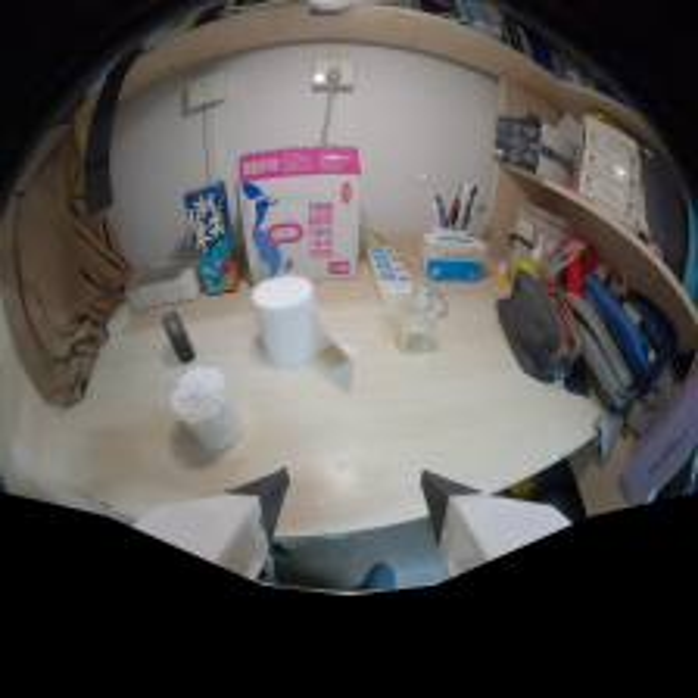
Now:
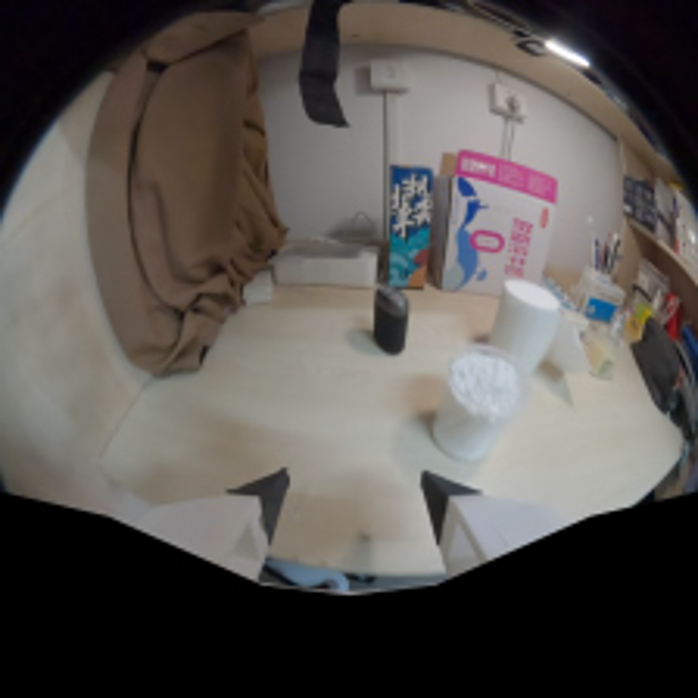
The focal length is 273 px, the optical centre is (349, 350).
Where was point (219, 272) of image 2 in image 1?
[84, 321]
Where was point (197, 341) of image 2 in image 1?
[80, 376]
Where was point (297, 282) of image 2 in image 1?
[144, 305]
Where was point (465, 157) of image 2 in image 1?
[246, 161]
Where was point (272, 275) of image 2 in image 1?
[128, 305]
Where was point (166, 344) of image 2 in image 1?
[63, 385]
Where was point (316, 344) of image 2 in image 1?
[142, 364]
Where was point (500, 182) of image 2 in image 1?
[286, 173]
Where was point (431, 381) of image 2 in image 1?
hidden
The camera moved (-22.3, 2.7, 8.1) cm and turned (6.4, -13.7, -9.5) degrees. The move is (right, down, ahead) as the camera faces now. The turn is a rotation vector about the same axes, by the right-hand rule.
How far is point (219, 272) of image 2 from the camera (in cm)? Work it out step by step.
In image 1: (84, 321)
Lens distortion: too large to triangulate
Depth ≈ 38.2 cm
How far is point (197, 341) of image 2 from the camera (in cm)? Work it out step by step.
In image 1: (80, 376)
Lens distortion: too large to triangulate
Depth ≈ 34.9 cm
